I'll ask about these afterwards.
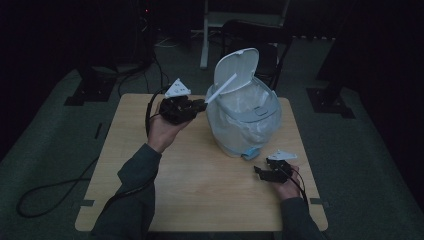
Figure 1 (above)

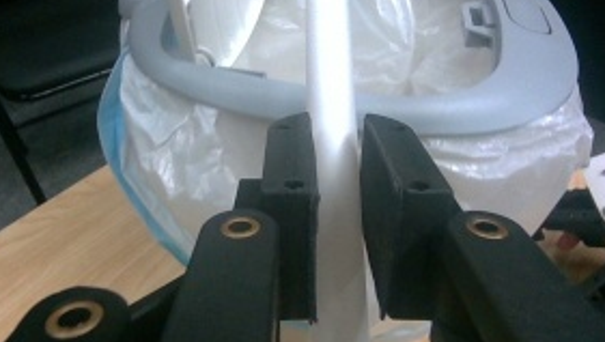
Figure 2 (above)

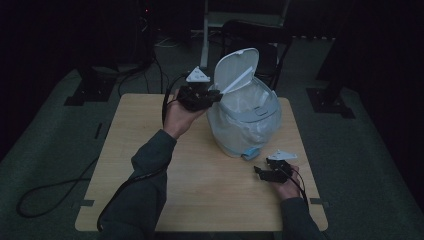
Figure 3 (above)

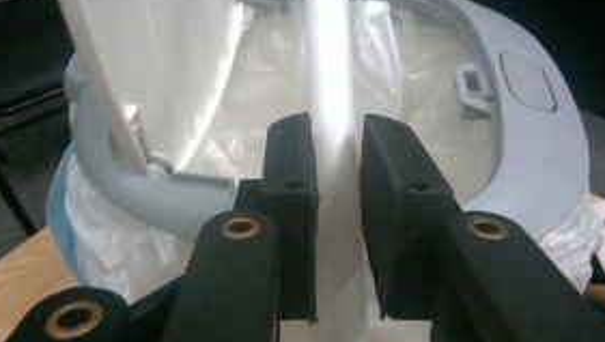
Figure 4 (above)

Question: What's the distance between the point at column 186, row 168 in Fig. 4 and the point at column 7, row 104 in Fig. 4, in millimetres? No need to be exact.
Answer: 833 mm

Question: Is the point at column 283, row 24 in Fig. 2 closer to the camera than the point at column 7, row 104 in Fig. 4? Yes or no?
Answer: Yes

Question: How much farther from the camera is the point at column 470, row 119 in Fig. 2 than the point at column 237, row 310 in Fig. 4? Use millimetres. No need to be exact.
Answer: 116 mm

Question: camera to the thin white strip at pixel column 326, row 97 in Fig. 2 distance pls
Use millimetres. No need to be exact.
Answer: 109 mm

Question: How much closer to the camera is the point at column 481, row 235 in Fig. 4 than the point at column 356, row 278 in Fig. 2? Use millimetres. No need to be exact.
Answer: 29 mm

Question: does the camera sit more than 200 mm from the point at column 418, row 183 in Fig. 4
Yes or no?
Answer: No

